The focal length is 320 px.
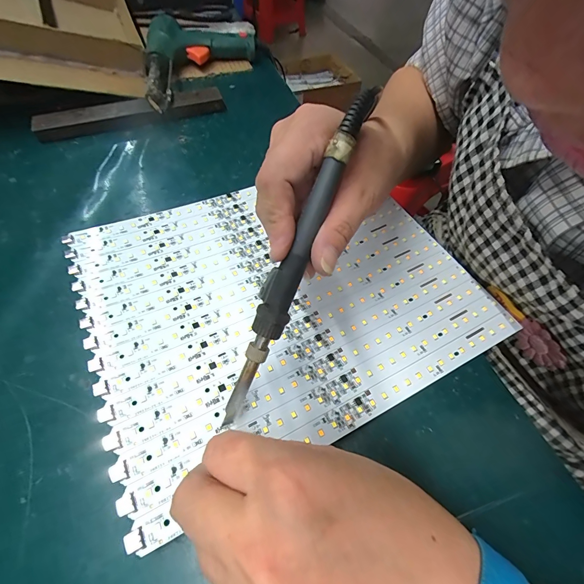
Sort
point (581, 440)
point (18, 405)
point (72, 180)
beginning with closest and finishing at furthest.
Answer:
point (18, 405), point (581, 440), point (72, 180)

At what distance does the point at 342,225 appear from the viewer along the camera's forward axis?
17.5 centimetres

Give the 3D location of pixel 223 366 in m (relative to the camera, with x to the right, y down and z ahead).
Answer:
(-0.047, 0.051, 0.220)

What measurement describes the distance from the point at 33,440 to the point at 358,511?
20.6cm

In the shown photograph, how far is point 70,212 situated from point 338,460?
324mm

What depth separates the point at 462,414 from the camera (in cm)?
21.2

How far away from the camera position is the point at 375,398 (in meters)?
0.214

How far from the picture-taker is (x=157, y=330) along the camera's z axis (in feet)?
0.758

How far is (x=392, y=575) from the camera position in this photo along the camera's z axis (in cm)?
10.6

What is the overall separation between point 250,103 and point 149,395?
0.386m

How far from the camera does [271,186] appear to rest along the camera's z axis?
165 millimetres

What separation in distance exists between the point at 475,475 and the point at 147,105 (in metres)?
0.470

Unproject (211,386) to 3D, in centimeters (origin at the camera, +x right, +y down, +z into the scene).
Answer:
(-5.3, 6.2, 21.2)

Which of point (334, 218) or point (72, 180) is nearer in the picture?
point (334, 218)

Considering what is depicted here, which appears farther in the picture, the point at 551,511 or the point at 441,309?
the point at 441,309

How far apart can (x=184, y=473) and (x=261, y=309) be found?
102 mm

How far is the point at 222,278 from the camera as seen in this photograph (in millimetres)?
261

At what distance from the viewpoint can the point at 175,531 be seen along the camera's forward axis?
0.548 ft

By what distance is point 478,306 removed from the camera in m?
0.253

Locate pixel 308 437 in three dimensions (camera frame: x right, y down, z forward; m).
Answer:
(0.010, 0.090, 0.198)

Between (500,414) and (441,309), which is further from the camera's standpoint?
(441,309)

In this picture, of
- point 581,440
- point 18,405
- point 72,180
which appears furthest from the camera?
point 72,180

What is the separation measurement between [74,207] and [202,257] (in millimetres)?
149
